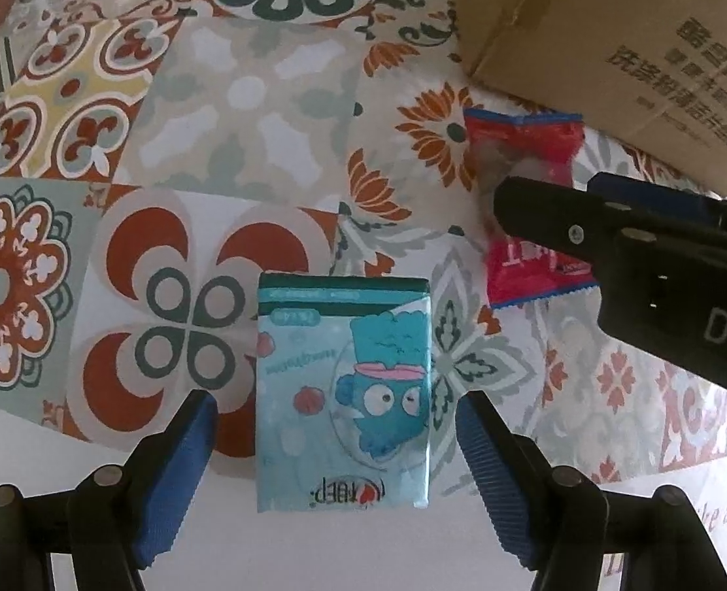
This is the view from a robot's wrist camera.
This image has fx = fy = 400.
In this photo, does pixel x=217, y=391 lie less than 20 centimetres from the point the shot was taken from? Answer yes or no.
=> Yes
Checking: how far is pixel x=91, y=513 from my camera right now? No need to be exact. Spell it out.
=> Six centimetres
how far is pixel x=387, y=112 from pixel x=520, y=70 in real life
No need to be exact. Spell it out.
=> Seven centimetres
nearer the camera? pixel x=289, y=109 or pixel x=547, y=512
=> Pixel x=547, y=512
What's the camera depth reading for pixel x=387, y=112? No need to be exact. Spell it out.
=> Sixteen centimetres
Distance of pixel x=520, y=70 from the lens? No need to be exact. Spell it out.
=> Fifteen centimetres
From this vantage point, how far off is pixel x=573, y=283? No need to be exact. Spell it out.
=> Fifteen centimetres
